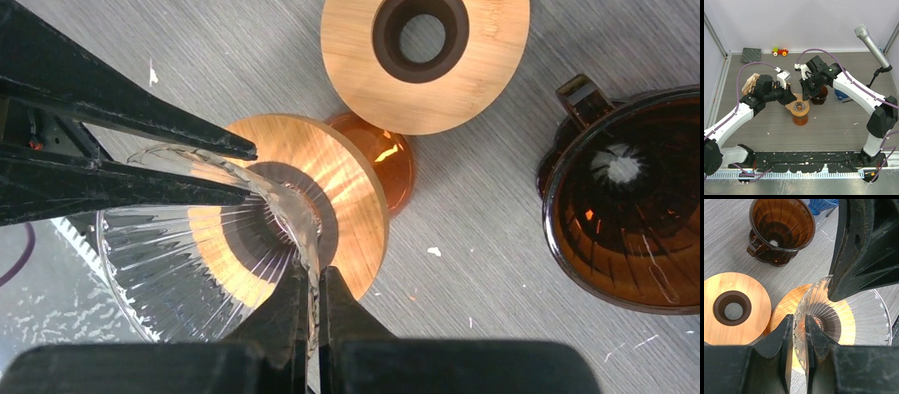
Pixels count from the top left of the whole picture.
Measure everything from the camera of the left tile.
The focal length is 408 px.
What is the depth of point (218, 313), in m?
0.179
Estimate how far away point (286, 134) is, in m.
0.171
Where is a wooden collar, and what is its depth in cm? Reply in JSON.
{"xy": [358, 186], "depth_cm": 16.7}
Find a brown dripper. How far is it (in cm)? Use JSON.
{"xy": [644, 199], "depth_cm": 24.6}
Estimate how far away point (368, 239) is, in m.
0.174
